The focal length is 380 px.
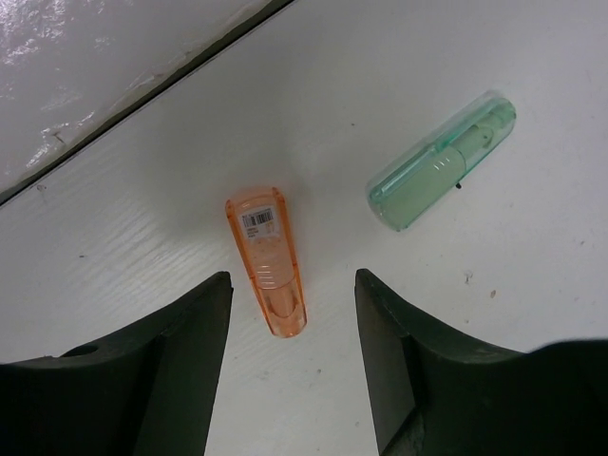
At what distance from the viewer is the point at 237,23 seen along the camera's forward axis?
14.9 centimetres

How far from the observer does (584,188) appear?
230 mm

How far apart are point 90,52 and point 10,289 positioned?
0.110 m

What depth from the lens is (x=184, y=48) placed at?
0.146 metres

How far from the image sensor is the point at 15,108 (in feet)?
0.456

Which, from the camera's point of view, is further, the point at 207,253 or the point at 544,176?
the point at 544,176

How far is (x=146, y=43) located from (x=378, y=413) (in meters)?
0.152

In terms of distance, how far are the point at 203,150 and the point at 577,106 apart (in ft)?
0.661

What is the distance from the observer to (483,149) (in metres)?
0.188

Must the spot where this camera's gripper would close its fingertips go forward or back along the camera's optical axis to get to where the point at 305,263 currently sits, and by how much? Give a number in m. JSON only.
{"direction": "forward", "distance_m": 0.051}

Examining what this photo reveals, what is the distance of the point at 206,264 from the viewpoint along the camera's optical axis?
186mm

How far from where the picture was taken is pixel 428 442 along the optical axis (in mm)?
67

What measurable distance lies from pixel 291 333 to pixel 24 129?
0.493 ft

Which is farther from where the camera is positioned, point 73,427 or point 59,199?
point 59,199

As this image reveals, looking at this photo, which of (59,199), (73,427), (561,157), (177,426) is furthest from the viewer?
(561,157)

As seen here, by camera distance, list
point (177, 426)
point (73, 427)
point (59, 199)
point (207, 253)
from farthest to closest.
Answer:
point (207, 253) > point (59, 199) > point (177, 426) > point (73, 427)

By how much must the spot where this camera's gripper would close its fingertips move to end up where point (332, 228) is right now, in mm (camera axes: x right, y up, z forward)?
(19, 20, 47)

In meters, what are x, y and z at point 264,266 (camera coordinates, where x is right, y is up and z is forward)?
(-0.020, -0.017, 0.179)

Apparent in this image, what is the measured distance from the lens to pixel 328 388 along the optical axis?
0.791 feet

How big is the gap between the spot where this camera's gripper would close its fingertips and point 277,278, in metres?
0.036

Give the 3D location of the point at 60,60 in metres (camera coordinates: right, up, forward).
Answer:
(-0.091, 0.063, 0.137)

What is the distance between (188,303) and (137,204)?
0.079 m

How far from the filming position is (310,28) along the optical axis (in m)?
0.156

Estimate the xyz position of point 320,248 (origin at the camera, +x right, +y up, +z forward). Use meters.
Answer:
(0.008, -0.009, 0.199)

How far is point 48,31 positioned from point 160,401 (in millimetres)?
135

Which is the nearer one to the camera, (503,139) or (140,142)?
(140,142)

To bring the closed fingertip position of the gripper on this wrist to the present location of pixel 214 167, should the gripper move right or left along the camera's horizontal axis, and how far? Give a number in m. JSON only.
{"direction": "left", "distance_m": 0.036}
